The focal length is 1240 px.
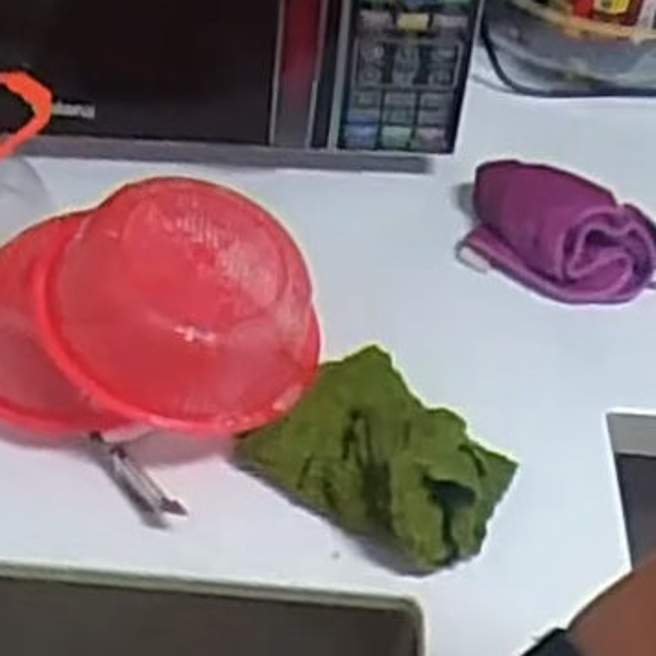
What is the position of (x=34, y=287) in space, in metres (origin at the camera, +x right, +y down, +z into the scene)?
(-0.167, -0.023, 0.696)

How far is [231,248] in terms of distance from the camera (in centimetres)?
72.5

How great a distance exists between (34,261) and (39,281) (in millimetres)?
27

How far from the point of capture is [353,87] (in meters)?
0.86

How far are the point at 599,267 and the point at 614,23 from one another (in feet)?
0.75

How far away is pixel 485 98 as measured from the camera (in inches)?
40.43

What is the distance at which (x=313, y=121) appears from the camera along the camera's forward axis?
0.89 metres

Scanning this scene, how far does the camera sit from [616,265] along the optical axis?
0.86 metres

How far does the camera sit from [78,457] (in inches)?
29.00

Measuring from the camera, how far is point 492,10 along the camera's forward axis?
3.279 feet

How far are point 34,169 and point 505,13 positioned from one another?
40.1 cm

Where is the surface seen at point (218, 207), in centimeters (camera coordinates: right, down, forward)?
(-6.5, -7.2, 74.0)

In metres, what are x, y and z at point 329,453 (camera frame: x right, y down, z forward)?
(0.001, 0.071, 0.712)

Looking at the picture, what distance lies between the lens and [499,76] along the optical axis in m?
1.03

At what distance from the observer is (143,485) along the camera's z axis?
71.0 centimetres

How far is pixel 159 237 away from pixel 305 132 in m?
0.23
